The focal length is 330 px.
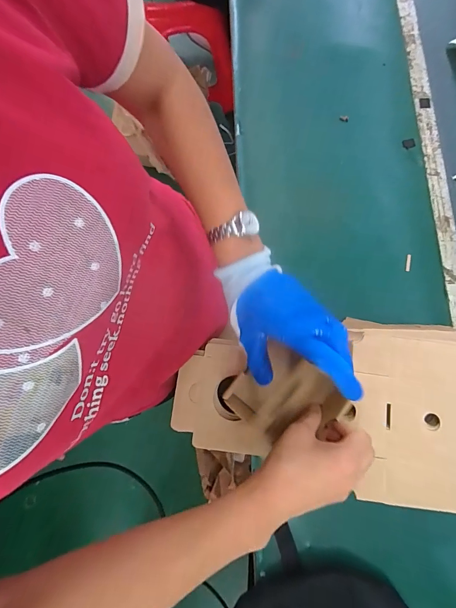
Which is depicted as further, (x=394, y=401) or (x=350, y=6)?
(x=350, y=6)

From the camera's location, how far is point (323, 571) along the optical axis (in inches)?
20.30

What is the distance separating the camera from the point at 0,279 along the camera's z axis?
0.581 feet

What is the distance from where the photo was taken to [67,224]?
19.3 centimetres

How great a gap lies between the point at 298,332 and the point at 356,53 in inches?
25.22

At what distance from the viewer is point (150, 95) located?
30.1 centimetres

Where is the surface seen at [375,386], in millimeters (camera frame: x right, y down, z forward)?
(186, 98, 414)

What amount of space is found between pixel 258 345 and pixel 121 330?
136 mm

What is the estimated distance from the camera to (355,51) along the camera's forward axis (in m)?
0.595

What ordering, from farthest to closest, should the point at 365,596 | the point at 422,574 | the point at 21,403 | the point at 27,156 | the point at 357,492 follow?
the point at 422,574
the point at 365,596
the point at 357,492
the point at 21,403
the point at 27,156

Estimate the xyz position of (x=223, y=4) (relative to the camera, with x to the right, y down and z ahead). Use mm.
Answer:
(-12, -896, 876)

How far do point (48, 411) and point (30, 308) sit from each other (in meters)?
0.063

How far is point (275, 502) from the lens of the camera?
1.043 ft

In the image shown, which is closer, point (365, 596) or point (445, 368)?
point (445, 368)

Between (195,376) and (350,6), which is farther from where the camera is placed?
(350,6)

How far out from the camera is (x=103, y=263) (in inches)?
8.51

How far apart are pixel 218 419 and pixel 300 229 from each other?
399 mm

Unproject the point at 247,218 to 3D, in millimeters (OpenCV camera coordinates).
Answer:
(22, -94, 337)

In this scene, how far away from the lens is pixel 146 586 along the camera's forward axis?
283 millimetres

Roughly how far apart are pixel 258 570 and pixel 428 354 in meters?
0.394

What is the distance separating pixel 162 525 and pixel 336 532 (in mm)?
369

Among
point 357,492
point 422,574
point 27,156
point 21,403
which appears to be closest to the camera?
point 27,156

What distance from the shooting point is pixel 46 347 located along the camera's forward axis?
0.202 m
